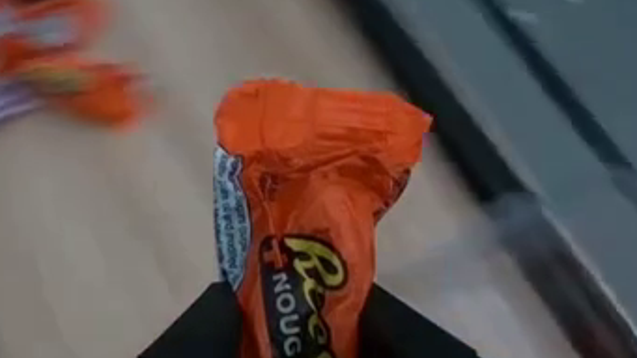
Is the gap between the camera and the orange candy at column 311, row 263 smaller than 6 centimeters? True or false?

false

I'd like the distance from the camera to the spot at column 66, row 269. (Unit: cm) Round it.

about 26 centimeters

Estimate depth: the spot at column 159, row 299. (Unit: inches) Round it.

about 11 inches

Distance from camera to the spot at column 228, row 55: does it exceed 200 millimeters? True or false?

true

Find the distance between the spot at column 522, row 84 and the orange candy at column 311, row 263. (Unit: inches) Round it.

about 16 inches

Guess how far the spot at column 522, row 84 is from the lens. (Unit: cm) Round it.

about 46 centimeters

